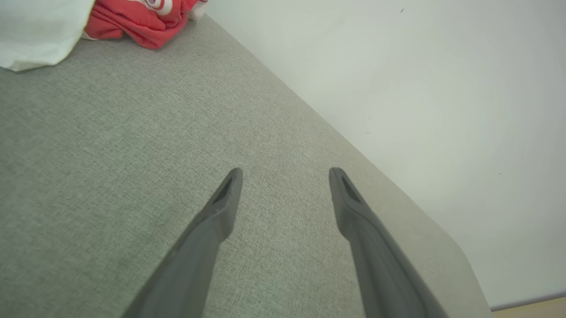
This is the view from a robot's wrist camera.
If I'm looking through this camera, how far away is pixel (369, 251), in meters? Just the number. 0.07
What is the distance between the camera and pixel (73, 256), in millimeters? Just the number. 114
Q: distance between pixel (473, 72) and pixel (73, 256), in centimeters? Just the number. 74
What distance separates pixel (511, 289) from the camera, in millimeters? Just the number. 912
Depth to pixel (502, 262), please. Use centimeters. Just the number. 82
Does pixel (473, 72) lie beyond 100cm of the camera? No.
